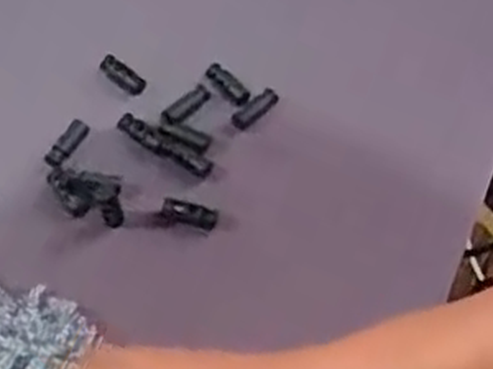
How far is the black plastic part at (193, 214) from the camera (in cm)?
40.4
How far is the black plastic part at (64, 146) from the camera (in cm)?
42.5
